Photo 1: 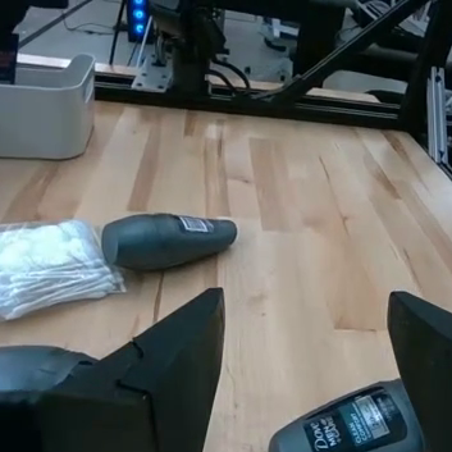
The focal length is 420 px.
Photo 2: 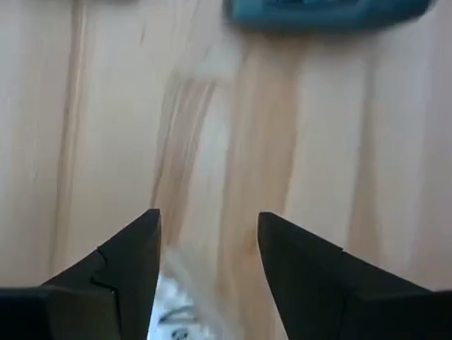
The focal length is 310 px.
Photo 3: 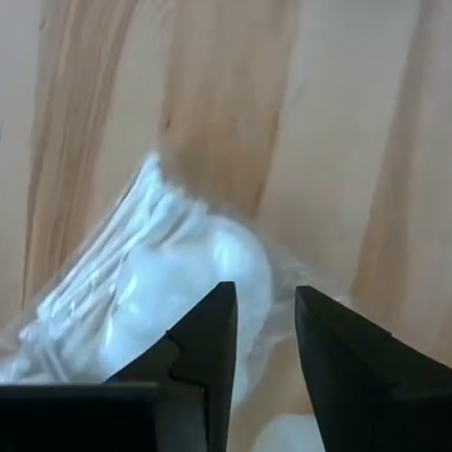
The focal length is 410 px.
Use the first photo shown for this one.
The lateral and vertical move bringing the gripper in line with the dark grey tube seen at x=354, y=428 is 3 centimeters right and 11 centimeters down.
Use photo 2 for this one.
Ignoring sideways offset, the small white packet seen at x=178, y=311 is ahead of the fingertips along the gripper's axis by 4 centimeters.
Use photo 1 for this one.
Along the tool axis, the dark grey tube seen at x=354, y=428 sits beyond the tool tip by 7 centimeters.
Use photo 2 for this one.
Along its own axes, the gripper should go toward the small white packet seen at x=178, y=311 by 1 centimeter left and 8 centimeters down.
